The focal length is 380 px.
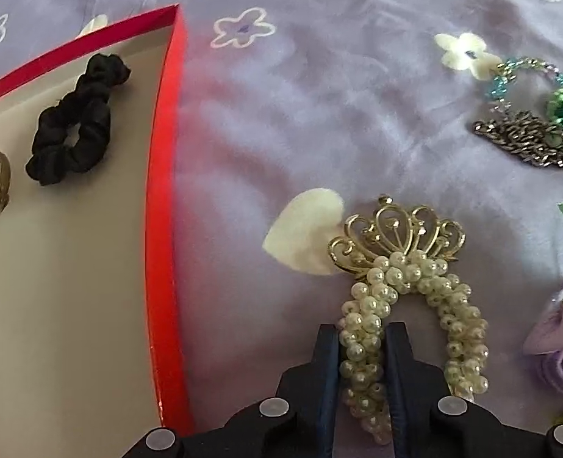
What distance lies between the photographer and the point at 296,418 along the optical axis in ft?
0.251

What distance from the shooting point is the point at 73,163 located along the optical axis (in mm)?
171

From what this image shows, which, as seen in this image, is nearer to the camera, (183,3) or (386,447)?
(386,447)

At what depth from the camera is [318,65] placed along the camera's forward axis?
7.55 inches

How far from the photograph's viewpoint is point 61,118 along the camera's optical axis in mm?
190

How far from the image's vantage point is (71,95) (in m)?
0.196

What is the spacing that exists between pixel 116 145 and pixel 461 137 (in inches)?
6.89

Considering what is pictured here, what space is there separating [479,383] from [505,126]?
0.123m

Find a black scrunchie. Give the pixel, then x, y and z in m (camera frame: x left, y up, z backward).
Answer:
(73, 121), at (0.126, 0.062, -0.193)

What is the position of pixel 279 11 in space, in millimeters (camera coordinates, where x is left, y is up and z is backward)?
(8, 142, -219)

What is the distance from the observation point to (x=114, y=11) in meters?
0.255

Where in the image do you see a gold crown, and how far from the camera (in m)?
(405, 304), 0.124 m

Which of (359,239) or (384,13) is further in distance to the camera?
(384,13)

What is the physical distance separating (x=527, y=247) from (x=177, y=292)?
140mm

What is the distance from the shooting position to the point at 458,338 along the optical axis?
11.0 centimetres

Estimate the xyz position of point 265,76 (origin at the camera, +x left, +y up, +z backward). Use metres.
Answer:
(0.012, 0.082, -0.195)

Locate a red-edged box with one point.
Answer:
(168, 163)

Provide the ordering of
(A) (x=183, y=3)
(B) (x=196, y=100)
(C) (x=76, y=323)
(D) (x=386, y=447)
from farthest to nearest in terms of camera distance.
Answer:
1. (A) (x=183, y=3)
2. (B) (x=196, y=100)
3. (C) (x=76, y=323)
4. (D) (x=386, y=447)

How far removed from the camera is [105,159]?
0.605ft

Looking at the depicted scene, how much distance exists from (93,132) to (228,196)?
8.5 centimetres
